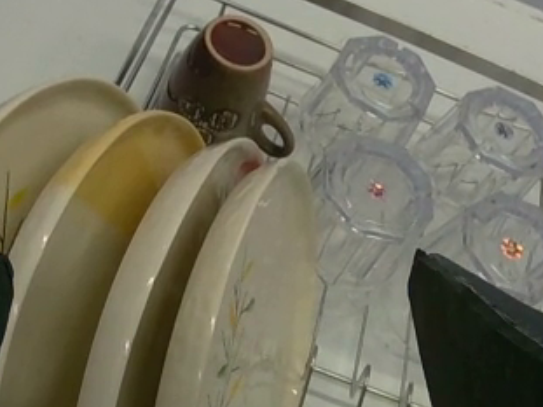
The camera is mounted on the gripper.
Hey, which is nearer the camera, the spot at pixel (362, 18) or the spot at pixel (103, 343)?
spot at pixel (103, 343)
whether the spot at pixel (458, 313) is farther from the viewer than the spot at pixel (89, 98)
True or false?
False.
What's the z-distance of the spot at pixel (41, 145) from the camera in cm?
25.4
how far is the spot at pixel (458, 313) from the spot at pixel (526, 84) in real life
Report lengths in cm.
56.1
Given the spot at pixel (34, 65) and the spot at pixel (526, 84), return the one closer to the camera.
spot at pixel (34, 65)
